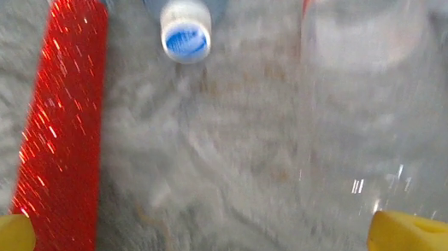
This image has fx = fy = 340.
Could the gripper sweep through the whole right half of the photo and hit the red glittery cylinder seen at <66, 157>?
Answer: no
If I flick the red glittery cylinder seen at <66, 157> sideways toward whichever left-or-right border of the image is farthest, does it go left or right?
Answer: right
